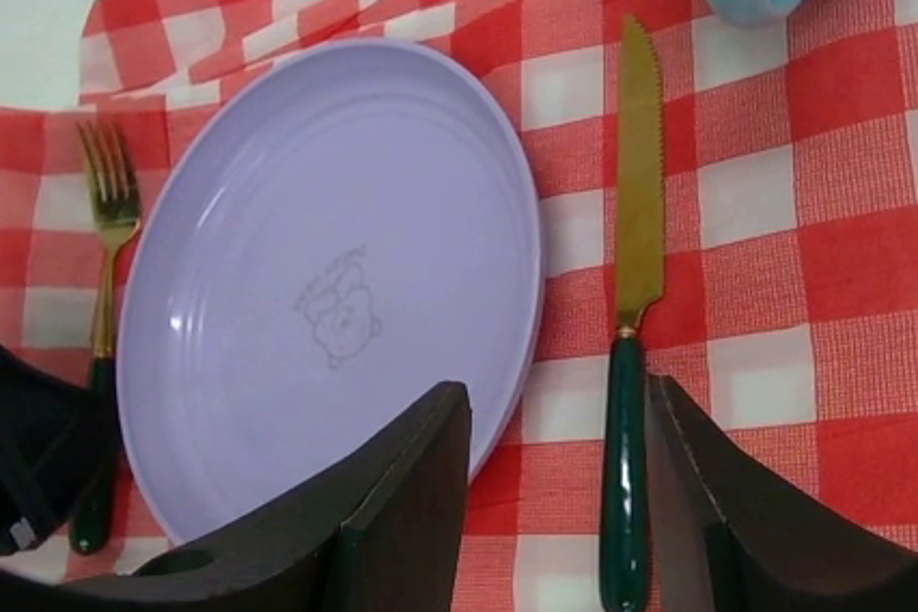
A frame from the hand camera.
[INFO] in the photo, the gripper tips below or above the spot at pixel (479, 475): above
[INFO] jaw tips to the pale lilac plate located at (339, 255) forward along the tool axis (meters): 0.14
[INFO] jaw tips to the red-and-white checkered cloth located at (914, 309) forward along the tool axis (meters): 0.06
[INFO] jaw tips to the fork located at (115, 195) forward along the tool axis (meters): 0.20
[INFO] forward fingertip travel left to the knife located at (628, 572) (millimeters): 12
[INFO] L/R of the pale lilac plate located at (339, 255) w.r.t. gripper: left
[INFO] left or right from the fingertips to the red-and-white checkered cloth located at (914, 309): right
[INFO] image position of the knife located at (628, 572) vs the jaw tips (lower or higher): lower
